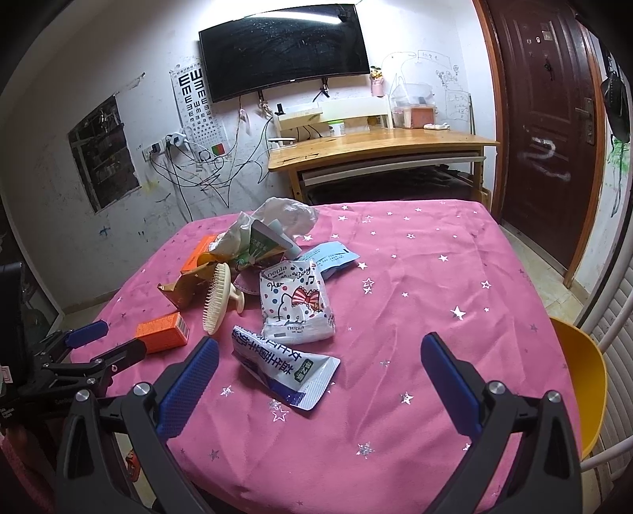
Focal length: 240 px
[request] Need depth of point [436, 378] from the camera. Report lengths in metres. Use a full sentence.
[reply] From where the picture was taken, point [436, 378] is about 0.087 metres away.
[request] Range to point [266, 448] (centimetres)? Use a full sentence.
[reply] Measured from the camera, point [266, 448] is 11.8 centimetres away.
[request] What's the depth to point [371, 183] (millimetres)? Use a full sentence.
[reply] From the lens, point [371, 183] is about 1222 millimetres away.
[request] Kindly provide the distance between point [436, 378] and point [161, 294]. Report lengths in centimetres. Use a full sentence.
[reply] Taking depth into account, point [436, 378] and point [161, 294] are 32.4 centimetres apart.
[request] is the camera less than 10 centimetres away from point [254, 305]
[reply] No.
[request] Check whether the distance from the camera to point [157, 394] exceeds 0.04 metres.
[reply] Yes.
